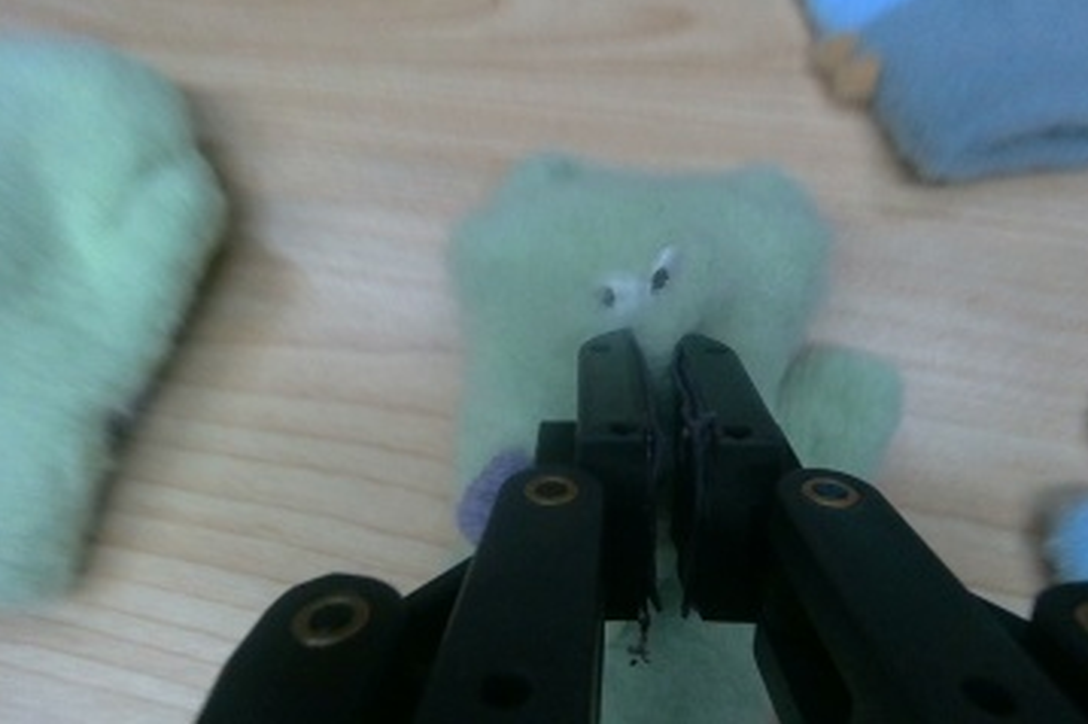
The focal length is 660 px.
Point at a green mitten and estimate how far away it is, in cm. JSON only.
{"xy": [83, 202], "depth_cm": 12.7}
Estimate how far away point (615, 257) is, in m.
0.098
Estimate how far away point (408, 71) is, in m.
0.163
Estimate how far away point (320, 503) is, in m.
0.130
